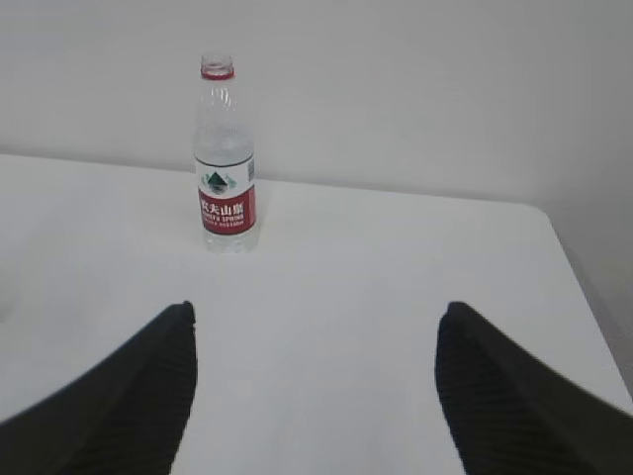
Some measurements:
Does the bottle lie on the left-hand or right-hand side of the gripper?
Answer:
left
Is the red label leftward or rightward of the gripper?
Answer:
left
Given the gripper's current pointing direction, how far ahead of the fingertips is the bottle?
Answer:
roughly 38.4 centimetres
